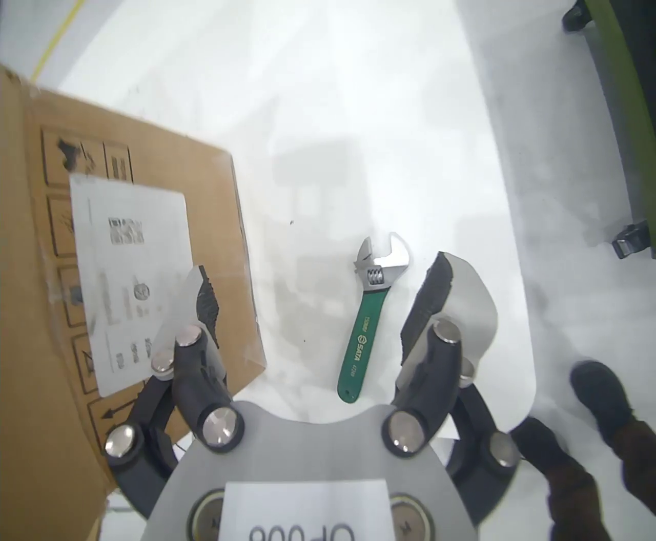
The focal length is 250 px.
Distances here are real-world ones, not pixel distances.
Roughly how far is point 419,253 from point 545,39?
2.843ft

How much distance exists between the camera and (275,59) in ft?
0.713

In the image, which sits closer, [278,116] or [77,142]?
[77,142]

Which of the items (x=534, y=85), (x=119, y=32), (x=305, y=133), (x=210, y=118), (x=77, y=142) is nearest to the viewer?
(x=77, y=142)

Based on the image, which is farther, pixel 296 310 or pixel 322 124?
pixel 296 310

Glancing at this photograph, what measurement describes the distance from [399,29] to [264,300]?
259 millimetres

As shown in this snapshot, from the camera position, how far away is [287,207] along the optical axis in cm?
23.1

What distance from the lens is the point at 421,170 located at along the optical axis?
17.8 cm

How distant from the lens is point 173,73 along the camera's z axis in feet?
0.903

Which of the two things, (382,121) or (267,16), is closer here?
(382,121)

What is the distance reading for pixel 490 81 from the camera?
2.025 feet

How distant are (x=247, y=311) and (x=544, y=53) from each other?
0.951 m

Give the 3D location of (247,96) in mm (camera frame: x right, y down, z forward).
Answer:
(-65, -163, 235)

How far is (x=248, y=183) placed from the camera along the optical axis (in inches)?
9.75

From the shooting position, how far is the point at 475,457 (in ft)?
0.212

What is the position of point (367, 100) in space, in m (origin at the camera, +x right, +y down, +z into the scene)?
(0.041, -0.128, 0.188)

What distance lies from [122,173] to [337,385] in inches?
9.09

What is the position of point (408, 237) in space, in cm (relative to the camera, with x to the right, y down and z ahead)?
(7.1, -1.9, 18.8)

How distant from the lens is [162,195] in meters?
0.181

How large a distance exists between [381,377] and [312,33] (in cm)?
30.1

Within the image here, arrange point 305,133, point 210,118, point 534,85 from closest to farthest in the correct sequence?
point 305,133 → point 210,118 → point 534,85

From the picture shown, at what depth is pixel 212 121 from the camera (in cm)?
25.9

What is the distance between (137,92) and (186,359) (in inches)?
15.53
